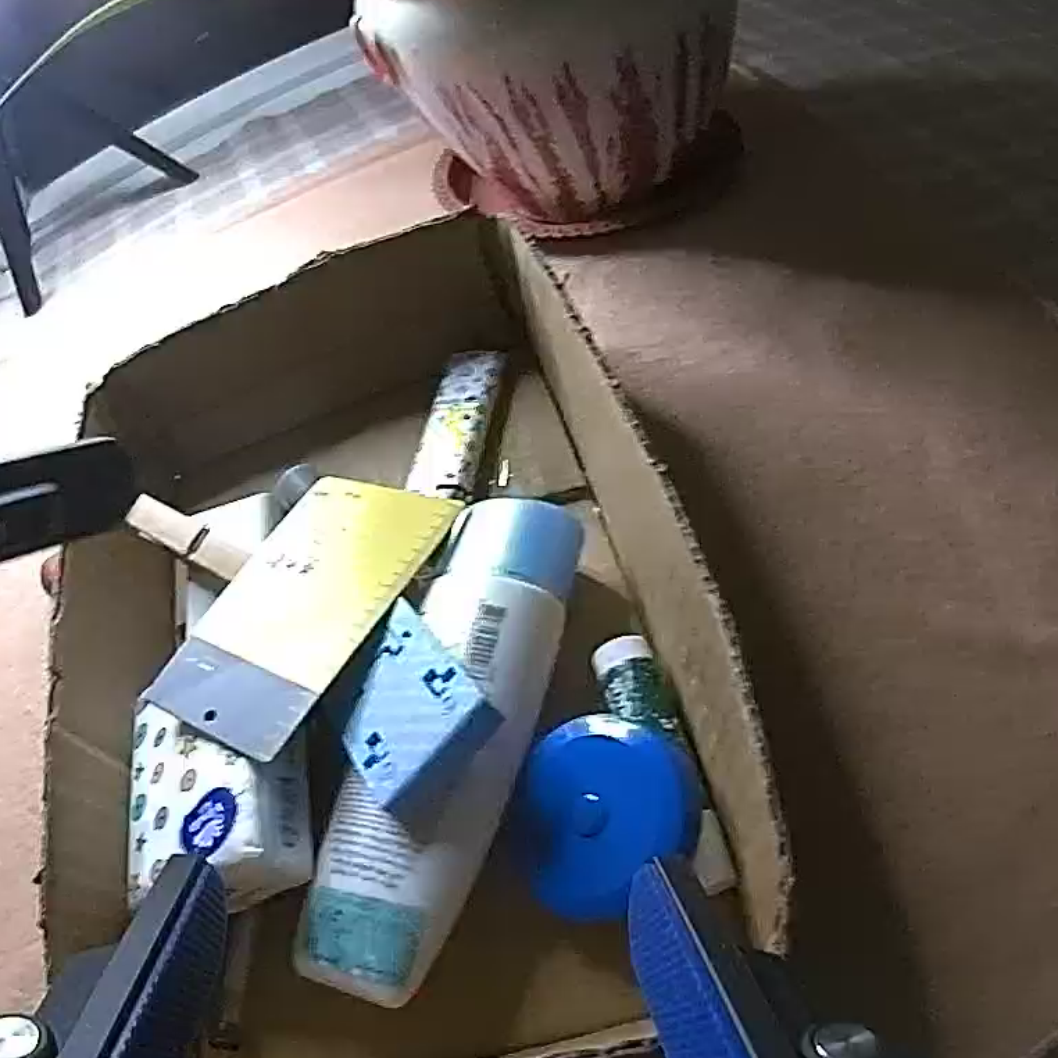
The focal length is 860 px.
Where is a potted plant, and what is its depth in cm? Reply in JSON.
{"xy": [554, 65], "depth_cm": 25.0}
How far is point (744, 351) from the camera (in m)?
0.283
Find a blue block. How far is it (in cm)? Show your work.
Location: (420, 724)
Edges: (365, 787), (454, 656)
Size in the image = √((454 − 365)² + (787 − 656)²) = 158 px
Physical size ≈ 3.8 cm
Depth = focal length × physical size ÷ size in the image = 860 × 3.8 ÷ 158 = 20.7 cm
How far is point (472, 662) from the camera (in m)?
0.217
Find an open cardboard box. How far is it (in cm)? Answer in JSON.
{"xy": [678, 578], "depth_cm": 19.5}
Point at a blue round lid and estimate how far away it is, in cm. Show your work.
Location: (604, 814)
Edges: (610, 714), (610, 921)
Size in the image = 921 − 714 = 207 px
Physical size ≈ 4.9 cm
Depth = focal length × physical size ÷ size in the image = 860 × 4.9 ÷ 207 = 20.4 cm
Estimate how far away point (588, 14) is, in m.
0.231
